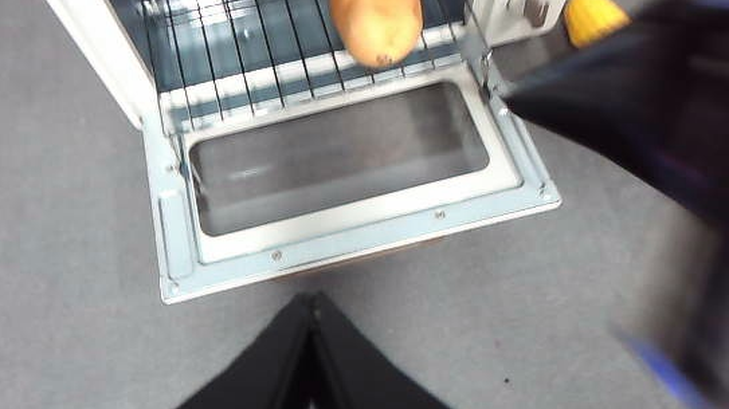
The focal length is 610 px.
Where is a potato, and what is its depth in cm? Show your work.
Location: (375, 6)
Endpoints: (330, 12), (420, 2)
Apparent size = sqrt((420 - 330)**2 + (12 - 2)**2) = 91 px
Physical size ~ 6.2 cm
Depth = focal length * physical size / apparent size = 610 * 6.2 / 91 = 41.6 cm
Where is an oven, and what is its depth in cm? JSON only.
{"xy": [297, 157], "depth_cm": 51.6}
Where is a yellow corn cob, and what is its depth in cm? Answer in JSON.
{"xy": [592, 14], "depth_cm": 51.1}
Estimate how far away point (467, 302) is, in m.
0.453
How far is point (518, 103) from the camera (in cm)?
25.7
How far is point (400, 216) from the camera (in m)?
0.435
